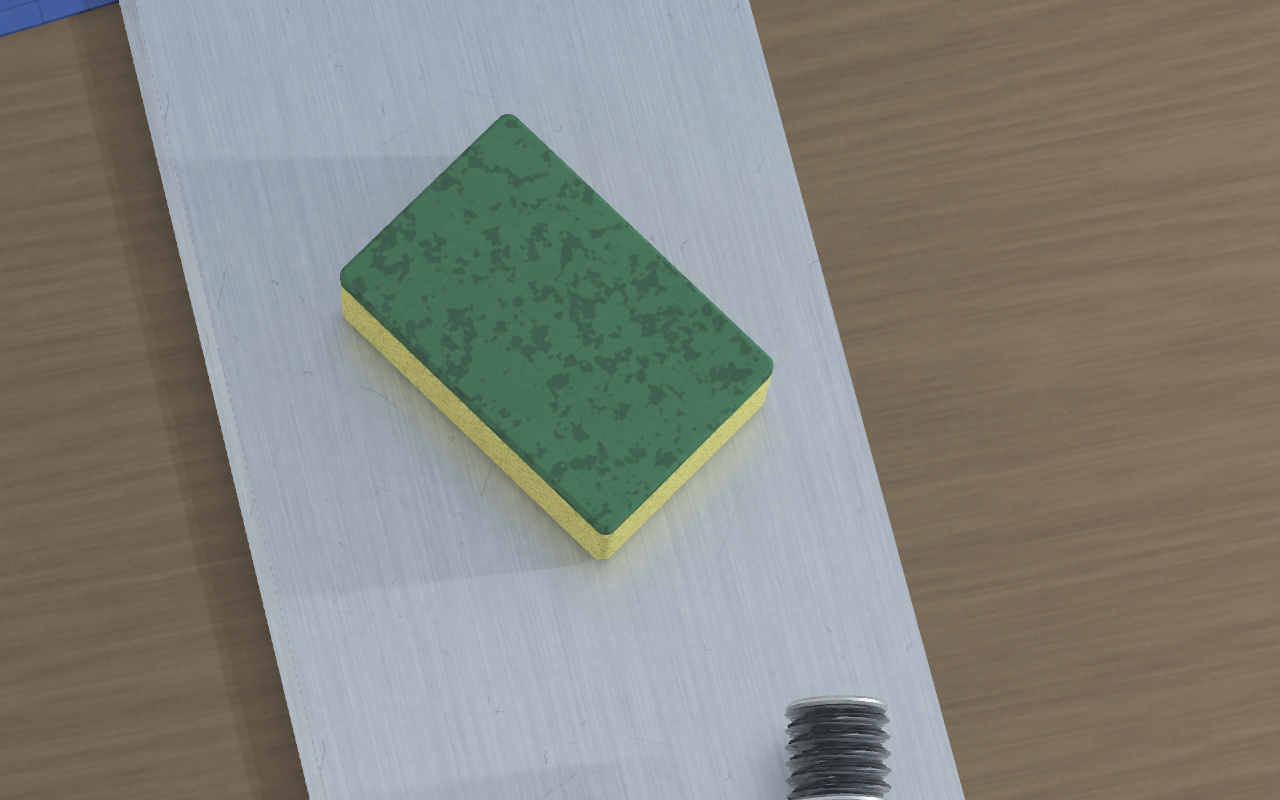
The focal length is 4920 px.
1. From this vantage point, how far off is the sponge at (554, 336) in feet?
4.0 ft
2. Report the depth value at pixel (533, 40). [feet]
4.1 ft
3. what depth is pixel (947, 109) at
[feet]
5.0 ft
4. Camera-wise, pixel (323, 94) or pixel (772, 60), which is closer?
Pixel (323, 94)
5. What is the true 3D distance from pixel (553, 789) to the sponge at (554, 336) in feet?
0.4 ft
